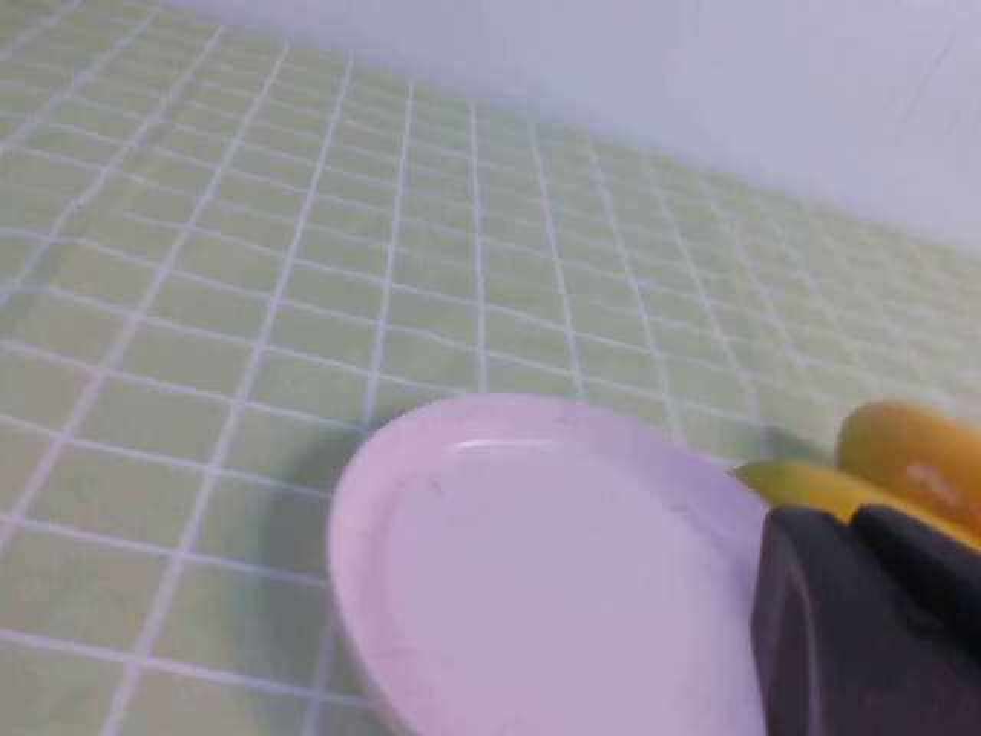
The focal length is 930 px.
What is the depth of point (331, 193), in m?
0.513
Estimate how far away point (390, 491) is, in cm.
31.9
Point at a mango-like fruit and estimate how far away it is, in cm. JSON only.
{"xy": [782, 482], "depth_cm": 36.8}
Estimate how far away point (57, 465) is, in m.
0.289
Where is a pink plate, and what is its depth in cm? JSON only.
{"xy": [543, 566], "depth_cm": 32.1}
